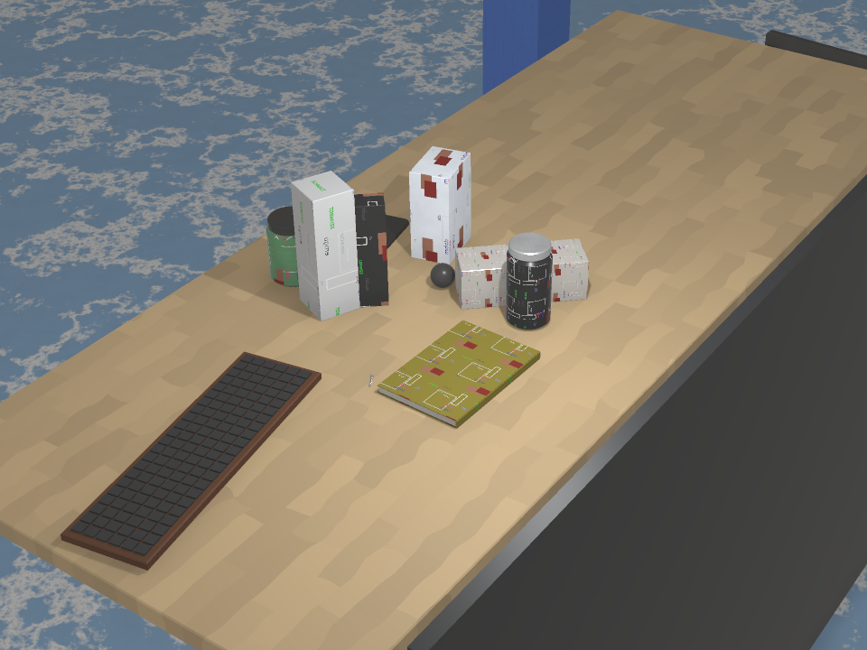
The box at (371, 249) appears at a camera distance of 2.18 m.
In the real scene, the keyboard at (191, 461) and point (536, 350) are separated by 0.53 m, point to point.
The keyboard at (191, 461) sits 1.90 m from the camera.
